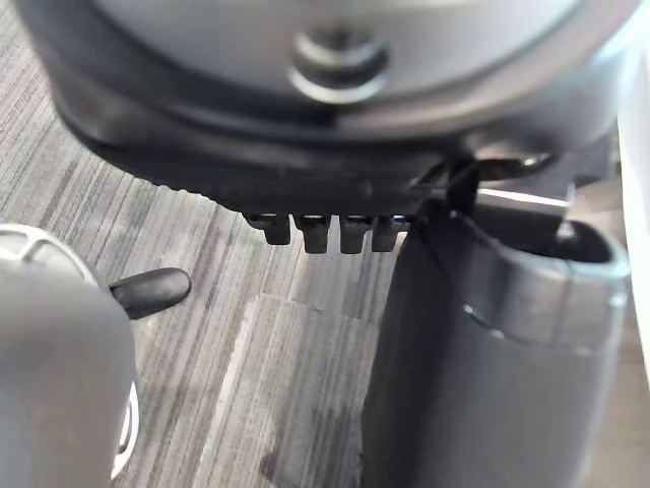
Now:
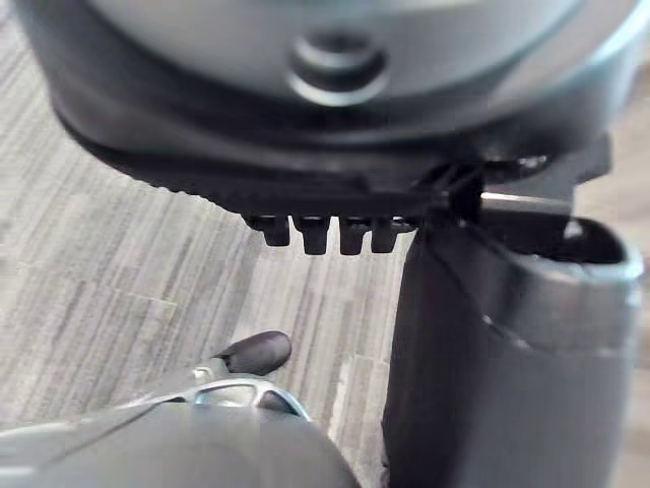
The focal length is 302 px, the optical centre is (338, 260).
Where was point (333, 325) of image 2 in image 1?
[238, 263]
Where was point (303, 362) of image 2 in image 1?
[205, 301]
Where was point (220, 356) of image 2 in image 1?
[108, 287]
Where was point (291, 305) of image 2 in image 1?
[192, 241]
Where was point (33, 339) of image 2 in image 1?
out of view
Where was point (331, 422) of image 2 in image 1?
[232, 357]
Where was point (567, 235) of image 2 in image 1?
on the gripper
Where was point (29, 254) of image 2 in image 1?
out of view
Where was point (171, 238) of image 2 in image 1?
[45, 159]
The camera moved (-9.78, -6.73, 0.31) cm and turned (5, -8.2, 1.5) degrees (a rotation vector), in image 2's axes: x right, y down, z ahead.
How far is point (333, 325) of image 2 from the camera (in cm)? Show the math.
Match in image 1: (238, 263)
Lens distortion: small
With the camera's turn undone = (238, 263) rotated by (-5, 8.2, -1.5) degrees = (284, 291)
Shift in x = 284 − 333 = -49 px
Pixels from centre = 284 − 338 = -54 px
Depth = (focal length × move right − pixels from centre × move ahead) ÷ shift = (302 × (-9.78) − (-54) × 0.31) ÷ (-49) = (-2953.56 − (-16.74)) ÷ (-49) = -2936.82 ÷ (-49) = 59.9 cm
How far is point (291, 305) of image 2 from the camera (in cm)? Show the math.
Match in image 1: (192, 241)
Lens distortion: small
With the camera's turn undone = (192, 241) rotated by (-5, 8.2, -1.5) degrees = (242, 271)
Shift in x = 242 − 291 = -49 px
Pixels from centre = 242 − 338 = -96 px
Depth = (focal length × move right − pixels from centre × move ahead) ÷ shift = (302 × (-9.78) − (-96) × 0.31) ÷ (-49) = (-2953.56 − (-29.76)) ÷ (-49) = -2923.8 ÷ (-49) = 59.7 cm
